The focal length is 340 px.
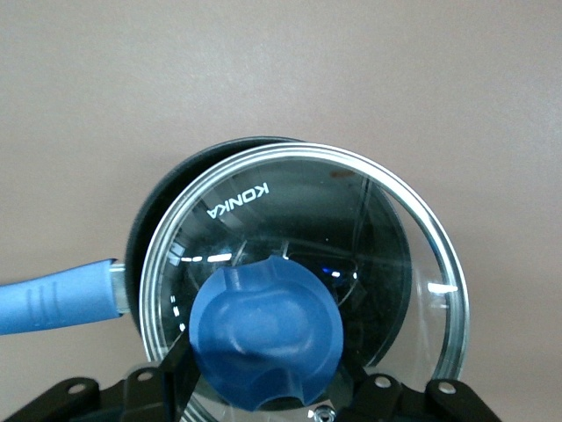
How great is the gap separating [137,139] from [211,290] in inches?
7.61

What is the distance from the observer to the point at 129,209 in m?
0.280

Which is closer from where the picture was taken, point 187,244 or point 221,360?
point 221,360

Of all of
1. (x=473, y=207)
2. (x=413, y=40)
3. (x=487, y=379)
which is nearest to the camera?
(x=413, y=40)

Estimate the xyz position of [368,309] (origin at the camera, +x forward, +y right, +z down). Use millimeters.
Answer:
(168, 42, 47)

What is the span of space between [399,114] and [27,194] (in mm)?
309

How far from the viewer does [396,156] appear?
10.63 inches

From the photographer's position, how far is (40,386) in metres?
0.307

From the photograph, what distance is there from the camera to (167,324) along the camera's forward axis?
17.0cm

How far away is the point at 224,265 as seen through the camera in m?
0.167

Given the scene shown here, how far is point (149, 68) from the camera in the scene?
26.1 cm

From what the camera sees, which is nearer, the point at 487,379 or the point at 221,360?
the point at 221,360

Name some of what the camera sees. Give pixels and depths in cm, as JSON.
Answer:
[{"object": "lid", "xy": [351, 220], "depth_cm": 16.7}]

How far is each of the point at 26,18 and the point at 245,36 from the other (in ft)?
0.542

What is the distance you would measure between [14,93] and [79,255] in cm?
13.7

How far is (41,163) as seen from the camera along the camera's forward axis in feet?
0.901

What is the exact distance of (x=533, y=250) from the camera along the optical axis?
281 mm

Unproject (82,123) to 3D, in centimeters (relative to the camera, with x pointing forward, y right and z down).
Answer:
(26.9, -16.1, -7.3)
